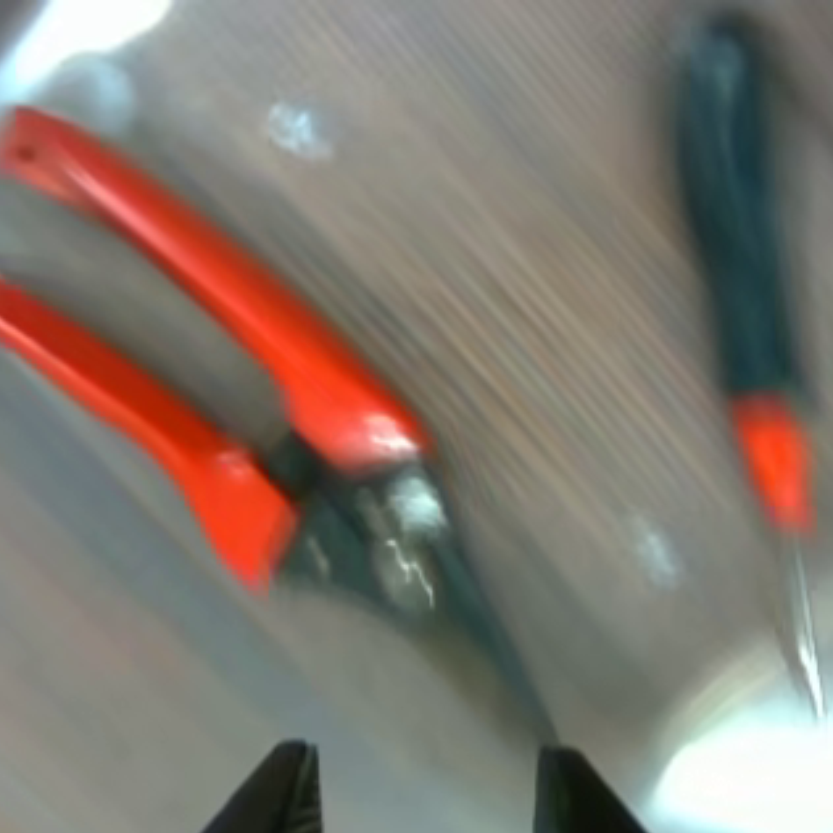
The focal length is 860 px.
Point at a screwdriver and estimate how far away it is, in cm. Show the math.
Pixel: (728, 183)
Opposite edges: (720, 372), (801, 363)
Size in the image = √((801 − 720)² + (372 − 363)²) = 81 px
Real size ≈ 1.7 cm
Depth = focal length × real size / size in the image = 860 × 1.7 / 81 = 18.0 cm
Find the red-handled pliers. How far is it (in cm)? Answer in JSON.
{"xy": [322, 512], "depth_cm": 17.6}
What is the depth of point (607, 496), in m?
0.194
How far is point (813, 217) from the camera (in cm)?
17.9
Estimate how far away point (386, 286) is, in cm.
18.2
